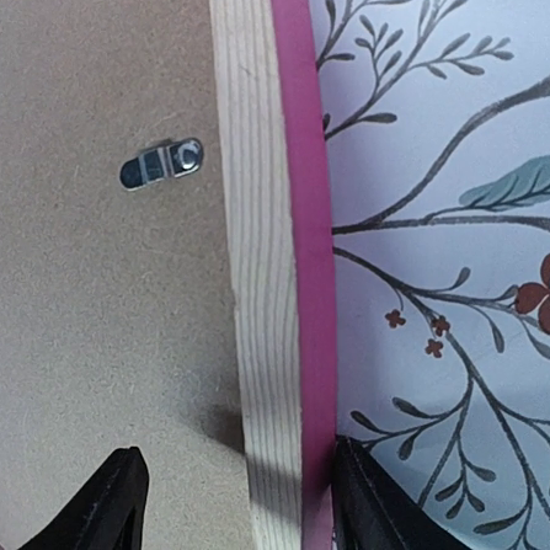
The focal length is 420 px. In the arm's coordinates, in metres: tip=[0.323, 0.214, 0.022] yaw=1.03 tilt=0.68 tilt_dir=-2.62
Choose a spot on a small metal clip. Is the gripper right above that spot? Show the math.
Small metal clip: at (167, 159)
Going straight down, the gripper lands at: (238, 466)
Gap right in the picture ≈ -0.020 m
Gap up in the picture ≈ 0.073 m
Picture right, in the arm's axes = (cos(yaw), sin(yaw)) = (cos(1.03), sin(1.03)) = (0.515, 0.857)
Picture up, in the arm's axes = (-sin(yaw), cos(yaw)) = (-0.857, 0.515)
Move = gap right * picture right + gap up * picture up = -0.020 * (0.515, 0.857) + 0.073 * (-0.857, 0.515) = (-0.073, 0.020) m
Goal = tip + move = (0.323, 0.214) + (-0.073, 0.020) = (0.250, 0.234) m
Distance to move = sqrt((-0.073)^2 + 0.020^2) = 0.076 m
Lined up (within 0.02 m)? 0.076 >= 0.02, so no
